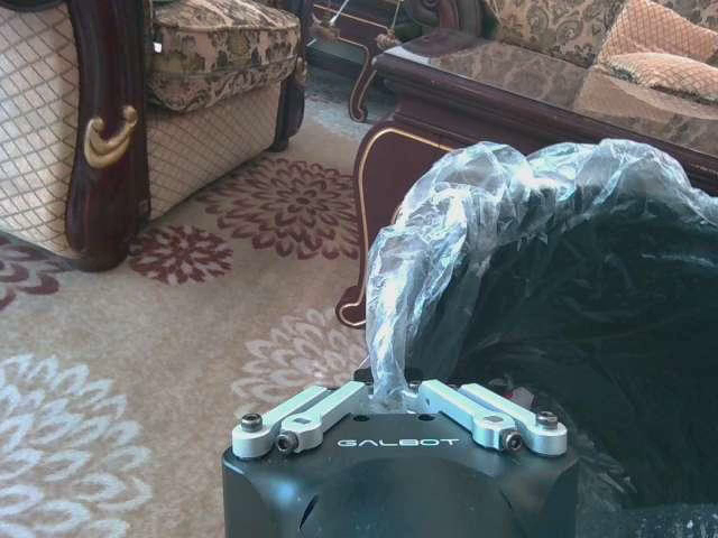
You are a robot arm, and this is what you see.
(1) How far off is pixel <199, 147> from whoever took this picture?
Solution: roughly 1.008 m
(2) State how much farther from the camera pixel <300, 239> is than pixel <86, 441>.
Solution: roughly 0.518 m
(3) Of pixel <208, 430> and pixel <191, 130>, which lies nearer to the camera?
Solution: pixel <208, 430>
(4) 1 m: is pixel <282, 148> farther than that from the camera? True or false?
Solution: true
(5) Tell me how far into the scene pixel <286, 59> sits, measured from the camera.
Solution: roughly 1.118 m
